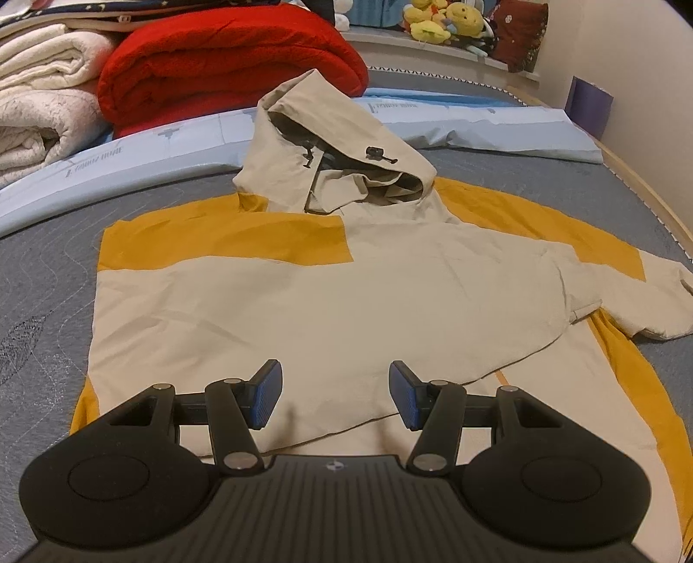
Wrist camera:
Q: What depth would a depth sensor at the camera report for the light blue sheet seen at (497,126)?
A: 25.7 inches
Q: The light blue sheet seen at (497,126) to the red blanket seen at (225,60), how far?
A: 25.2 inches
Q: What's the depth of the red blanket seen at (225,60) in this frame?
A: 18.5 inches
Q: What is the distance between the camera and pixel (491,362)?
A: 10.3 inches
